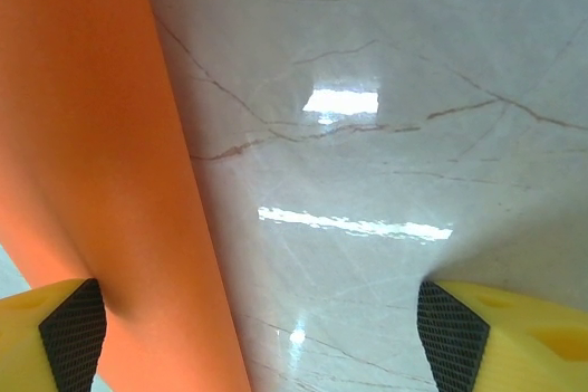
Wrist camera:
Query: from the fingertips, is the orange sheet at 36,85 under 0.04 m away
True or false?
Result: False
